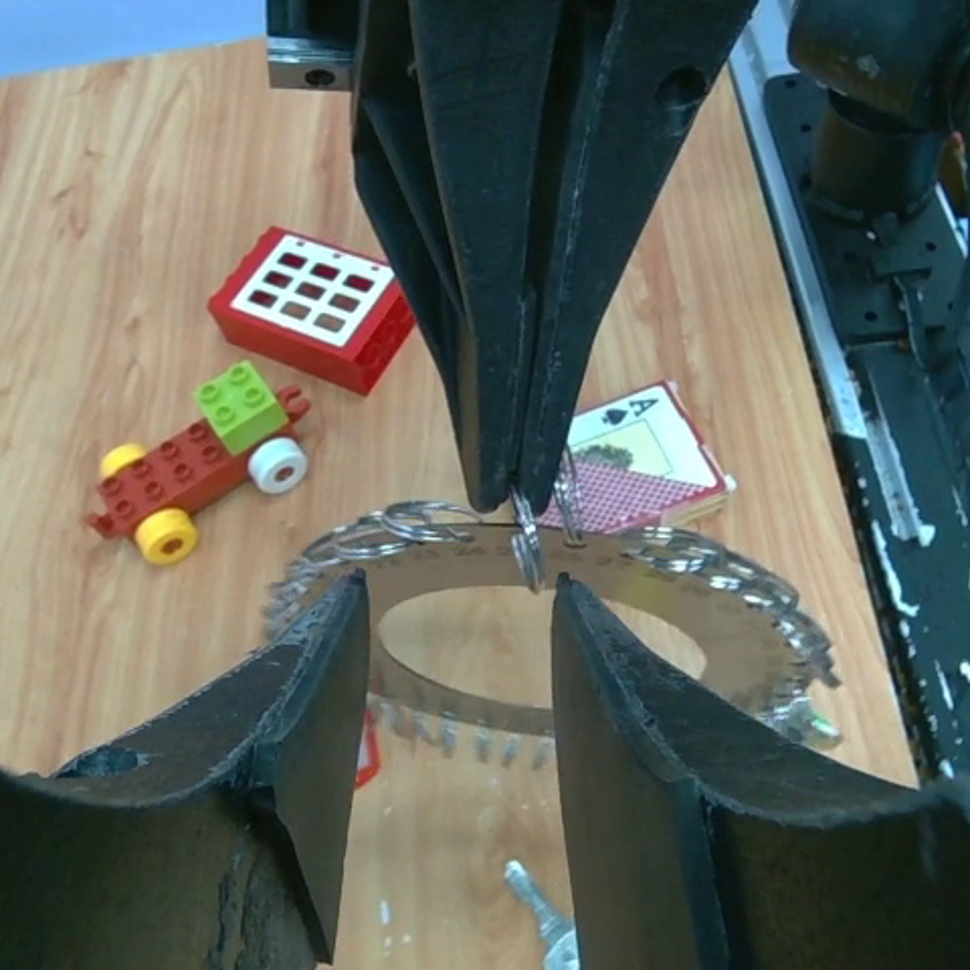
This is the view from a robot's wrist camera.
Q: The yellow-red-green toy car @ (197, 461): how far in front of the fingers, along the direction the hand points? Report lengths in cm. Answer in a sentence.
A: Only counting the approach direction, the yellow-red-green toy car @ (197, 461) is forward of the fingertip plane by 19.7 cm.
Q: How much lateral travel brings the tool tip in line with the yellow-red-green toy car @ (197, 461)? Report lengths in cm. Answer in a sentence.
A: In the left-right direction, the yellow-red-green toy car @ (197, 461) is displaced from the claw by 13.1 cm to the left.
